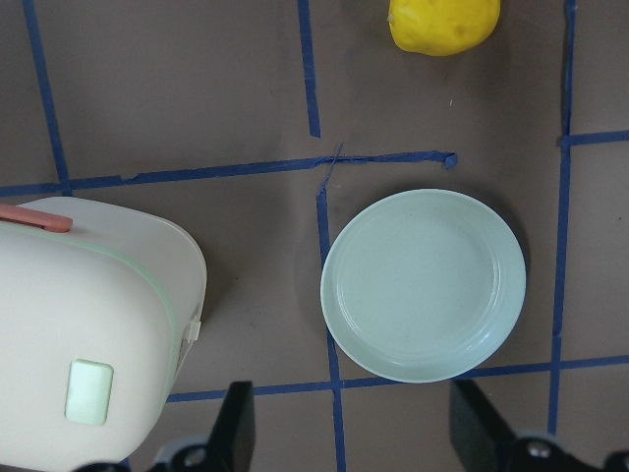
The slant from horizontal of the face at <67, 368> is 3°.
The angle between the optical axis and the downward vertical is 14°.
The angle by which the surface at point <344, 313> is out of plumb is 68°.
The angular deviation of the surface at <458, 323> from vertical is 86°.
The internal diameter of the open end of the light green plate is 19 centimetres.
